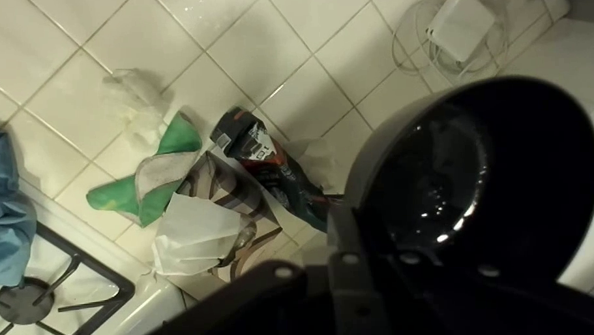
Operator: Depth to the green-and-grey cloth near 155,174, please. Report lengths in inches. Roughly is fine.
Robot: Approx. 27 inches.
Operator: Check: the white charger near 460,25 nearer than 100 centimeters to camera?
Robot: Yep.
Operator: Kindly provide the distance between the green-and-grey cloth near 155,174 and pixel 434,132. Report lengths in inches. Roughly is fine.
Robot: Approx. 22 inches.
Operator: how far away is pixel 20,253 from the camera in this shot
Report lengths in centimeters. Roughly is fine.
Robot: Approx. 62 centimeters.
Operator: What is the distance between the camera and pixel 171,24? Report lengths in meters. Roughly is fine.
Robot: Approx. 0.63 meters.
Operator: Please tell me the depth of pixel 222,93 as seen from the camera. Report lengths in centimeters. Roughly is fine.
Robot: Approx. 70 centimeters.
